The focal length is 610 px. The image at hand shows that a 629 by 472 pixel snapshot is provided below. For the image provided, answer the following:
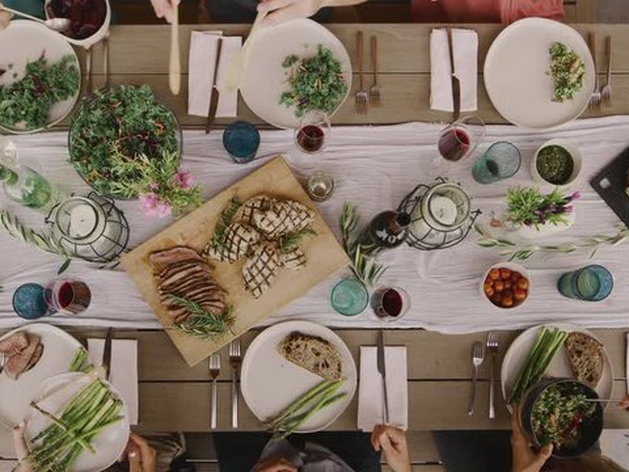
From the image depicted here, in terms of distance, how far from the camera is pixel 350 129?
2.02 metres

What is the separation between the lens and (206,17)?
2.56 metres

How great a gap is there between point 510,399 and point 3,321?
1.64m

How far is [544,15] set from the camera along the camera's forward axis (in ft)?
7.08

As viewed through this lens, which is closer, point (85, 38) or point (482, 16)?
point (85, 38)

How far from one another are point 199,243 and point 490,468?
1383 mm

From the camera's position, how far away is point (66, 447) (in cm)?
175

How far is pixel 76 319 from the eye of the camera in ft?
6.26

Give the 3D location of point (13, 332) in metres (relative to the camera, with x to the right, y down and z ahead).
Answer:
(-0.94, 0.30, 1.86)

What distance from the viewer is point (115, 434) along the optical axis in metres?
1.81

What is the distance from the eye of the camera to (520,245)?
2012 mm

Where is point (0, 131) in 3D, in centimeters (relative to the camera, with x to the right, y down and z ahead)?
(-102, -34, 193)

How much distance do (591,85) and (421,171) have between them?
630mm

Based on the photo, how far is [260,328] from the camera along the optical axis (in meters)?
1.96

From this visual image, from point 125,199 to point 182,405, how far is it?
0.68m

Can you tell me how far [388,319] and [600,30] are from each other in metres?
1.21

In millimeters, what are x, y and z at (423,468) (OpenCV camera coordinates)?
(438, 935, 2463)

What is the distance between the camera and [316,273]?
1.93 m

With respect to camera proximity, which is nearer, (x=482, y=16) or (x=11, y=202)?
(x=11, y=202)

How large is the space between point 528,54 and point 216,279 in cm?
128
